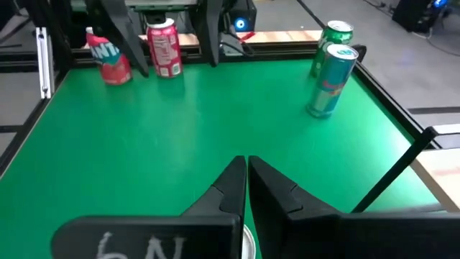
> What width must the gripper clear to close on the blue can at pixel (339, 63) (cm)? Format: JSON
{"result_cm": 5}
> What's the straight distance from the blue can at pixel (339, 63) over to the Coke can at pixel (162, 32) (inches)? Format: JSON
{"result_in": 14}
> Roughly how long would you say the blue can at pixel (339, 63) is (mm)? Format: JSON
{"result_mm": 138}
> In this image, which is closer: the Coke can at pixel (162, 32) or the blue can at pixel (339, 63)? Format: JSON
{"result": "blue can"}
